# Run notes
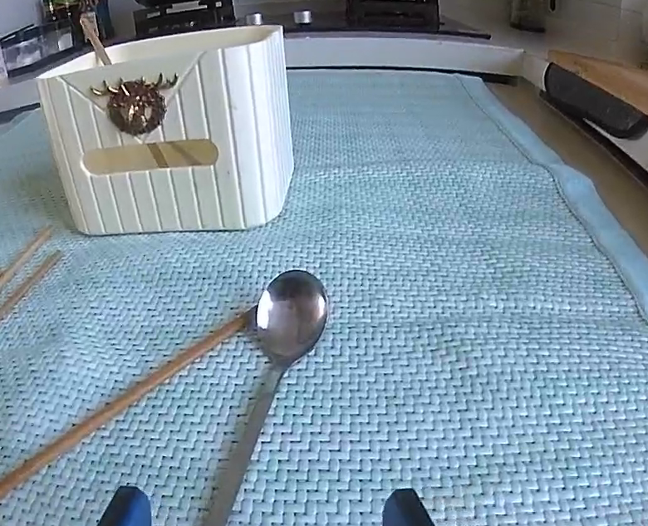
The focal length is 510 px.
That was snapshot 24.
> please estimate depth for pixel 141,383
~22 cm.
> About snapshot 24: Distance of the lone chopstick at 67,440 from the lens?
~19 cm.
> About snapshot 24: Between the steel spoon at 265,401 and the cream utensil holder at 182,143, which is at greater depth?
The cream utensil holder.
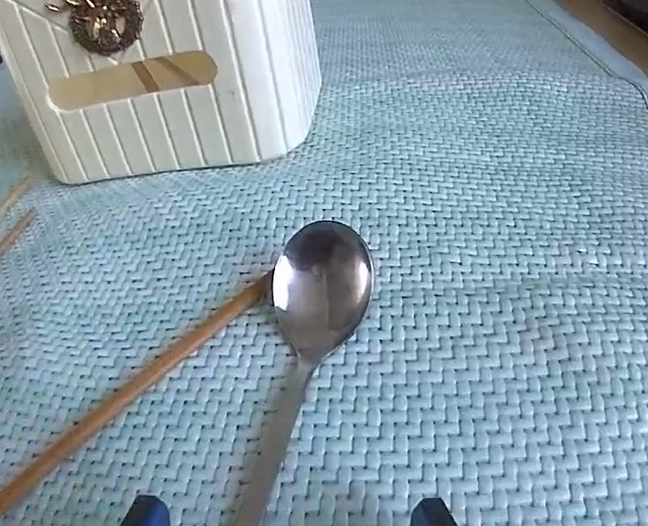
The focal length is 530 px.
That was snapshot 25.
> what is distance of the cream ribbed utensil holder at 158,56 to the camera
~24 cm.
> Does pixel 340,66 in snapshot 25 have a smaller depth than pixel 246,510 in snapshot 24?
No.
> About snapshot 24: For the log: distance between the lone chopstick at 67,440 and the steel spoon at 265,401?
~9 cm.
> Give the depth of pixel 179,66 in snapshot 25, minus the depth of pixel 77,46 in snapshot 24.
-86 cm.
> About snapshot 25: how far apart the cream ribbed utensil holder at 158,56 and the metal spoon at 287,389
~17 cm.
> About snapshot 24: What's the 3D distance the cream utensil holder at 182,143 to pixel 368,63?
~55 cm.
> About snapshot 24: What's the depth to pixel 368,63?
~78 cm.
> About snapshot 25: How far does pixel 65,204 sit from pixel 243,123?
~11 cm.
